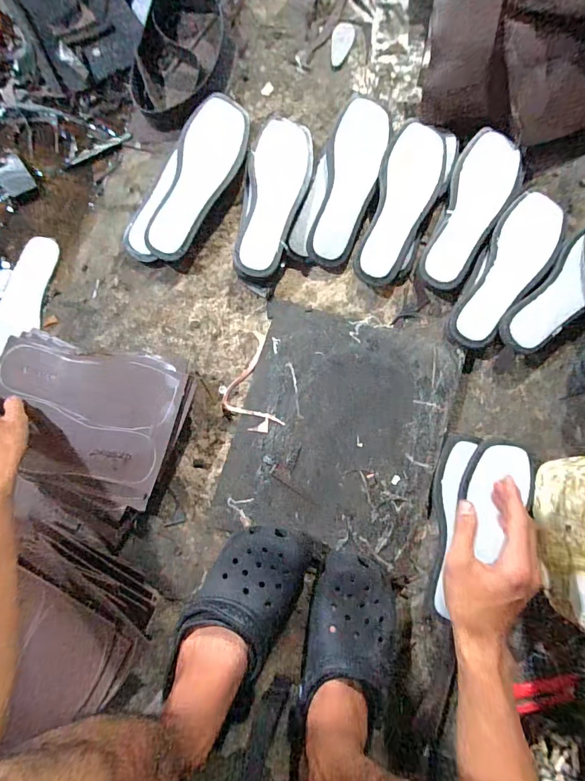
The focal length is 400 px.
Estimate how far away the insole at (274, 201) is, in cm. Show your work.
Endpoints: (290, 120), (250, 282)
Physical size: about 24.0 cm
Size in the image = sqrt((290 - 250)^2 + (282 - 120)^2) = 167 px
Depth = focal length * physical size / size in the image = 400 * 24.0 / 167 = 57.5 cm
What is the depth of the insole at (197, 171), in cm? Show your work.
Endpoints: (235, 101), (157, 258)
Physical size: about 24.6 cm
Size in the image = sqrt((235 - 157)^2 + (258 - 101)^2) = 175 px
Depth = focal length * physical size / size in the image = 400 * 24.6 / 175 = 56.2 cm
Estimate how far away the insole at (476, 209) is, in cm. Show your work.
Endpoints: (510, 139), (423, 282)
Physical size: about 23.5 cm
Size in the image = sqrt((510 - 423)^2 + (282 - 139)^2) = 167 px
Depth = focal length * physical size / size in the image = 400 * 23.5 / 167 = 56.3 cm
